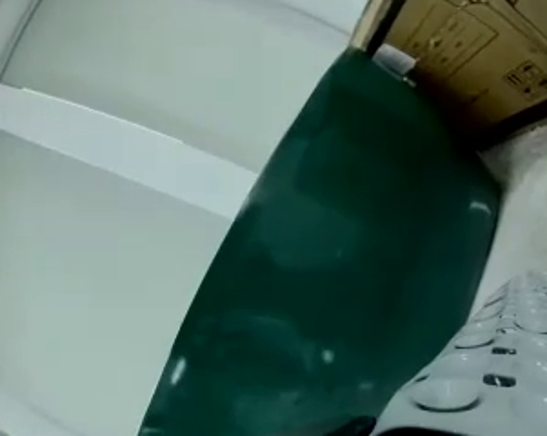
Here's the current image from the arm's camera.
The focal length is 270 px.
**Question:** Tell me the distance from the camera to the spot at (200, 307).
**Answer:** 43.1 centimetres

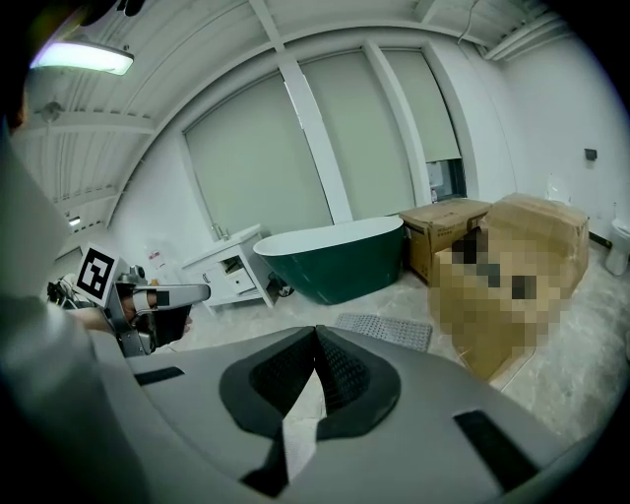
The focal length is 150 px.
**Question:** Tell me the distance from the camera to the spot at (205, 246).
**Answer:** 177.9 centimetres

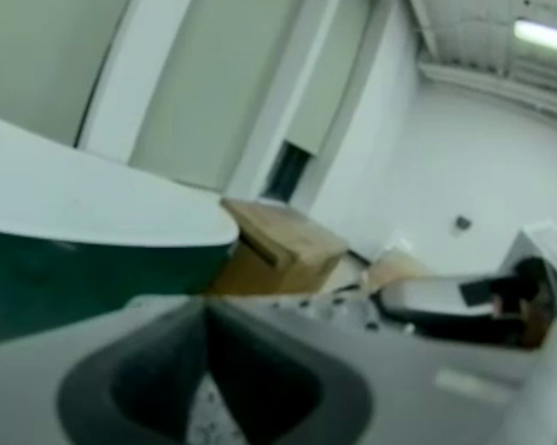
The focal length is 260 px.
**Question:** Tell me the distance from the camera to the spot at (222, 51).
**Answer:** 119.3 centimetres

